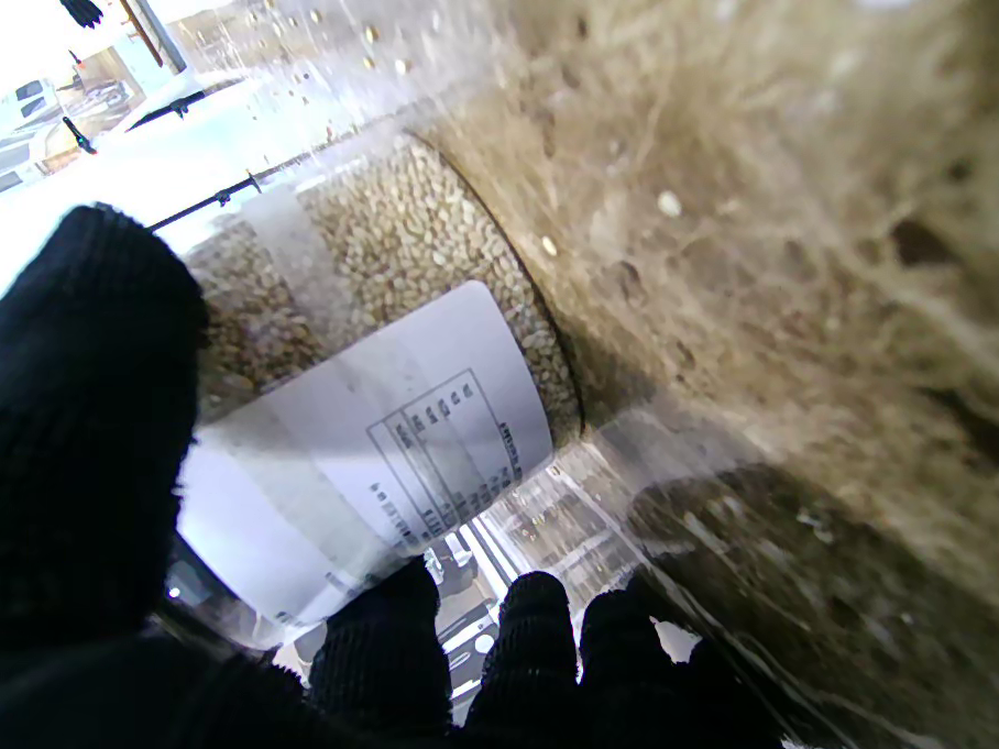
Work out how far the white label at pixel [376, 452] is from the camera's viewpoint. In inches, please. 4.0
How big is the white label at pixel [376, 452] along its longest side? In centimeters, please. 6.0
